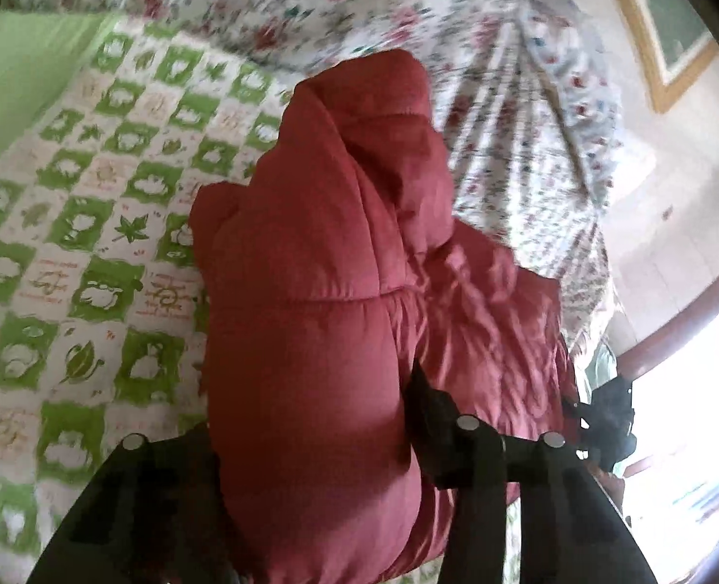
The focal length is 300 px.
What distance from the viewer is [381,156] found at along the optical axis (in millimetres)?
117

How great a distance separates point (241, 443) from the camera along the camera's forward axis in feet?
0.23

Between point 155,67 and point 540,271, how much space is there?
2.859ft

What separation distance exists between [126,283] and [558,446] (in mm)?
221

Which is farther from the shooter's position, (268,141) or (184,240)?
(268,141)

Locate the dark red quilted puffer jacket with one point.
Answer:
[338, 262]

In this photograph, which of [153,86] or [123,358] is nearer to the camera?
[123,358]

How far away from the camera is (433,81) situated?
27.9 cm

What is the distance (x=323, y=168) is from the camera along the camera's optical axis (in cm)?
10.4

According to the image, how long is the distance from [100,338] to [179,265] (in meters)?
0.08

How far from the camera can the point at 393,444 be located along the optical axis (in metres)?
0.08

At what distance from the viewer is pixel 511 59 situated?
0.26 metres

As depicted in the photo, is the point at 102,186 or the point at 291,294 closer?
the point at 291,294

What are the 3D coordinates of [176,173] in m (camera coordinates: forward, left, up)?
(0.196, 0.147, 0.096)

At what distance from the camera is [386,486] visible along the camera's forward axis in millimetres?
76

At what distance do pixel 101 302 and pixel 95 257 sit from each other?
0.104ft

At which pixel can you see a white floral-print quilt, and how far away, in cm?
[406, 33], 22.5 cm

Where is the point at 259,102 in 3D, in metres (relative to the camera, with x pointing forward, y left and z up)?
(0.246, 0.098, 0.191)

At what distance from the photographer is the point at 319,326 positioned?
85mm
